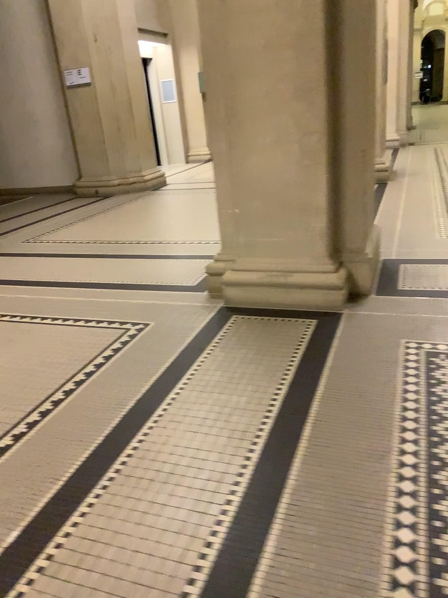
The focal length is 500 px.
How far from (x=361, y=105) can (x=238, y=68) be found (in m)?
0.66

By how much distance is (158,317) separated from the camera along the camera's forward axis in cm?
290

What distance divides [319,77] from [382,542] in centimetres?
211

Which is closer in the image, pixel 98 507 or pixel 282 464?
pixel 98 507

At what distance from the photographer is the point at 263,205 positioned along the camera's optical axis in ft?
9.12

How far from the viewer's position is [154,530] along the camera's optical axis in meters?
1.42

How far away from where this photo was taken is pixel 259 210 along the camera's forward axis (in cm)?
280

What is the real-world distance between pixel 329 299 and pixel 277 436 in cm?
117

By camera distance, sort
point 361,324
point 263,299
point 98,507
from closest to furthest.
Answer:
point 98,507
point 361,324
point 263,299

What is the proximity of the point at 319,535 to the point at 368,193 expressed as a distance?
198 centimetres

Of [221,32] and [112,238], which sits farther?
[112,238]

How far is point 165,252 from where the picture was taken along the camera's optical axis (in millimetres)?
4191

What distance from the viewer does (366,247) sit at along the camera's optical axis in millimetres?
2924

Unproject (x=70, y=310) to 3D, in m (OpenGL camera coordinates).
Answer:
(-0.97, -0.12, -3.15)

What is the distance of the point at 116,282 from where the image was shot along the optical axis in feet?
11.7

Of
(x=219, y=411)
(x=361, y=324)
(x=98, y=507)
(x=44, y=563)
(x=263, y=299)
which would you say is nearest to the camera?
(x=44, y=563)

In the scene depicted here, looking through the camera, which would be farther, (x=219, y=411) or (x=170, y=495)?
(x=219, y=411)

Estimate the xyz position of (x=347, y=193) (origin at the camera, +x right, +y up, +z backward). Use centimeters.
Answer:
(69, 54, -273)

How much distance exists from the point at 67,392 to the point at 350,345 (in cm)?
132

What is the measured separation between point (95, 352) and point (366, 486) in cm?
153

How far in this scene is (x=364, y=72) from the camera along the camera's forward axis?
251cm

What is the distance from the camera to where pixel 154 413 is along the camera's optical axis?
1.98m

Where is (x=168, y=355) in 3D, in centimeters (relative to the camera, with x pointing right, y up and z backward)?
(-27, -31, -245)
